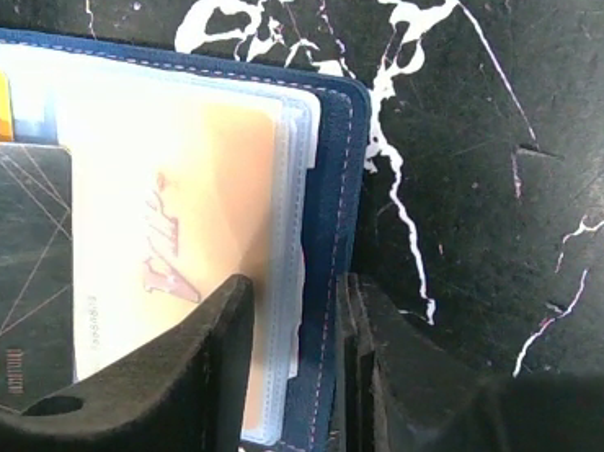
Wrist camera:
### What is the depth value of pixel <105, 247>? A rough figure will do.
The depth is 16 centimetres.

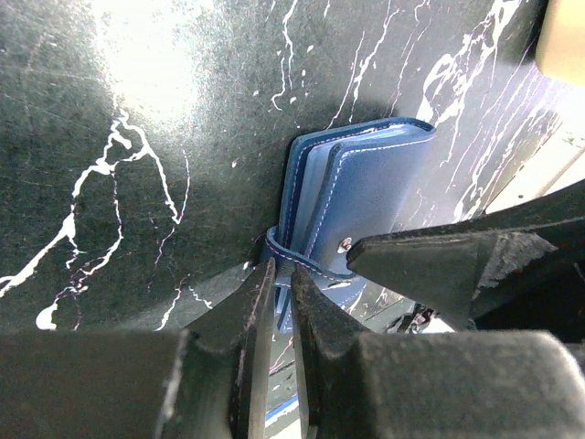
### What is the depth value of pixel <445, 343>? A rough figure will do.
The depth is 3 centimetres.

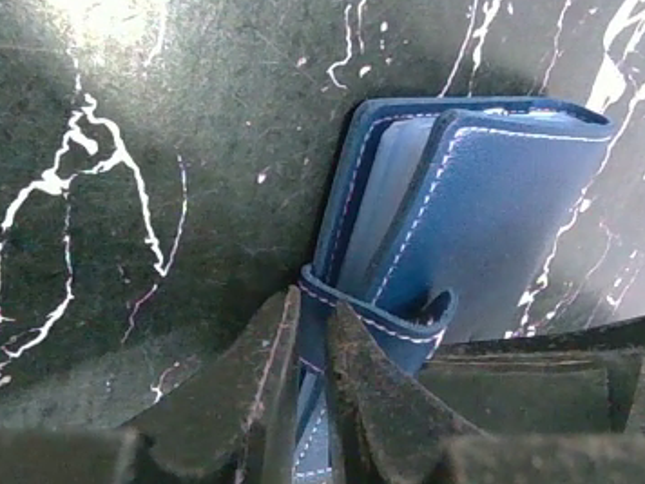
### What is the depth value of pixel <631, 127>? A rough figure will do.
The depth is 22 centimetres.

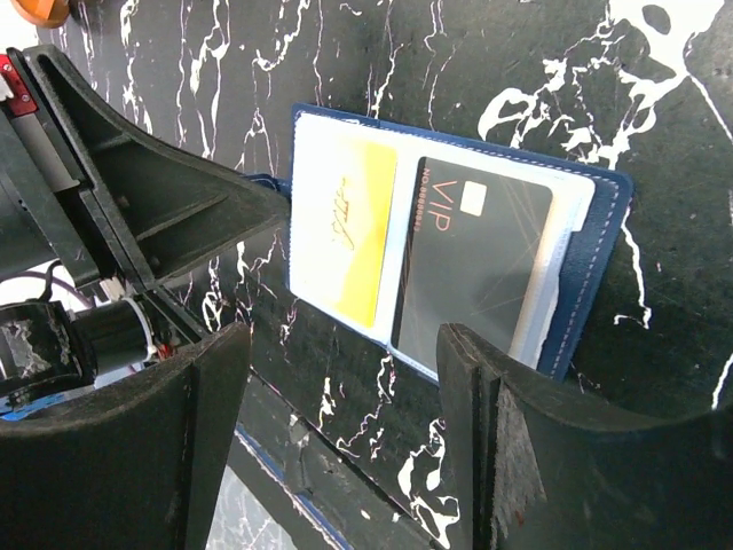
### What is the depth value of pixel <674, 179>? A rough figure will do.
The depth is 13 centimetres.

